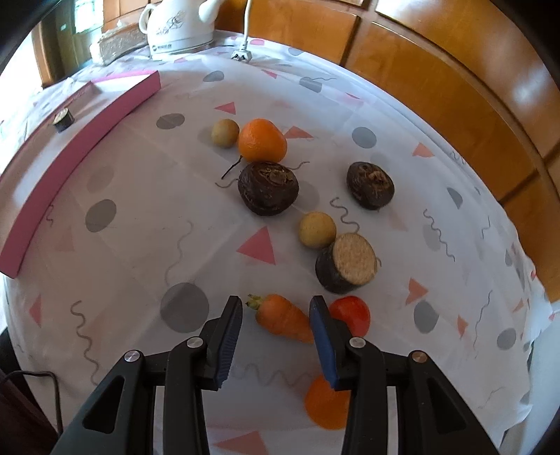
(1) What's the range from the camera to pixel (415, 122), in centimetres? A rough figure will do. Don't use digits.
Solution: Twenty-five centimetres
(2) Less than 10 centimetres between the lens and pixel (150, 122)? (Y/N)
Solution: N
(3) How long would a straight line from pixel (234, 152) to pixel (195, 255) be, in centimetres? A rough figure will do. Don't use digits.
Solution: Ten centimetres
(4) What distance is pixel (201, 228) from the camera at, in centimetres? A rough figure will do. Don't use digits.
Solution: Fourteen centimetres
